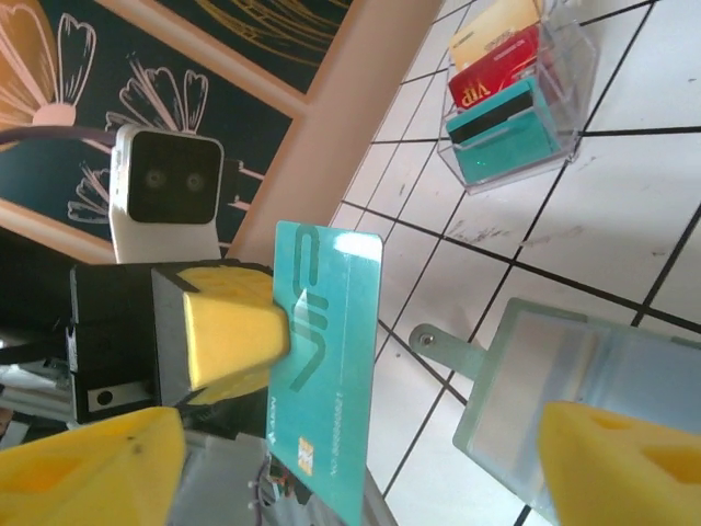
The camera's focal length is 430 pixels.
From where the picture was taken, the teal credit card at <323, 373> is about 130 mm away.
Between the point at <665, 240> and the point at <631, 44>, the one that comes first in depth is the point at <665, 240>.
The camera sees the point at <146, 282> at a depth of 189 mm.
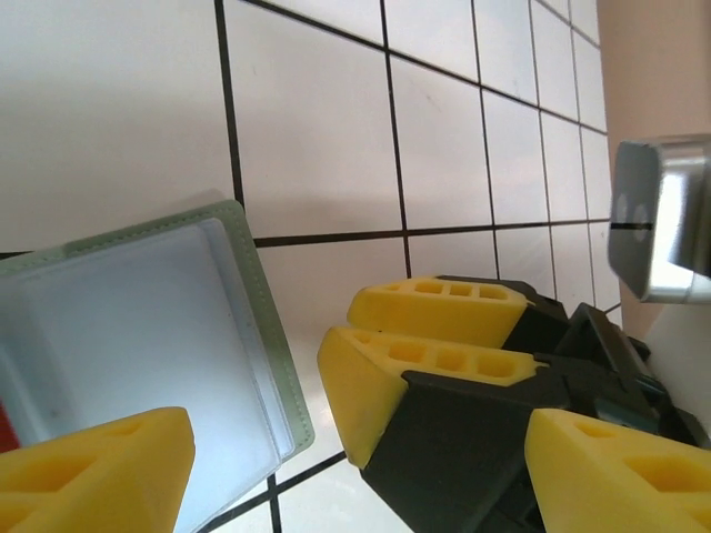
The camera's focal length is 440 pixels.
From where the picture was taken, the holder at <144, 333> is about 137 mm away.
Between the point at <260, 60> and the point at <346, 264>, the one that comes first in depth is the point at <260, 60>.
The camera sees the point at <152, 78> at a depth of 150 mm.
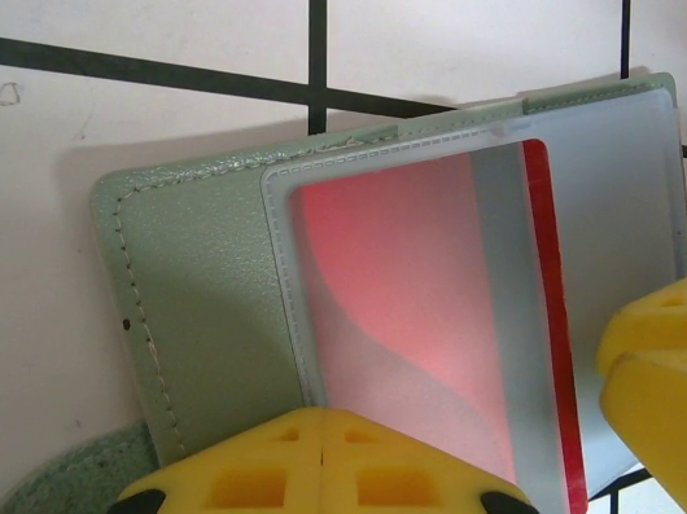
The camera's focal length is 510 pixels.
From where the picture was taken, the red credit card at <395, 285> is about 98 mm away.
Between the point at <659, 232> and the card holder at <202, 310>, the one that comes first in depth is the card holder at <202, 310>.
The camera sees the point at <209, 355> at a depth of 83 mm.
